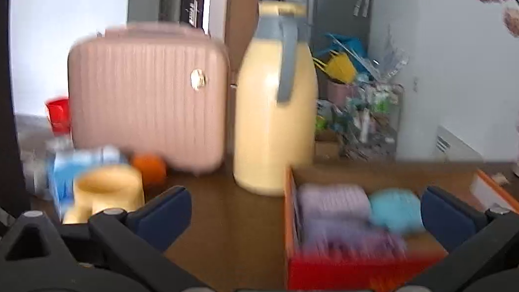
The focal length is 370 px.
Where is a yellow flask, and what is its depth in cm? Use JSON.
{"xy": [273, 109], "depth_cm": 57.2}
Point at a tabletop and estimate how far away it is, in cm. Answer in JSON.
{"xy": [221, 213], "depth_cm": 52.3}
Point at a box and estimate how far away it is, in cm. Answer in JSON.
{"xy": [335, 272], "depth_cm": 34.0}
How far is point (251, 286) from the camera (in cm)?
37.2
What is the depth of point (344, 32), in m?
3.21
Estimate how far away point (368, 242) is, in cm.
39.6
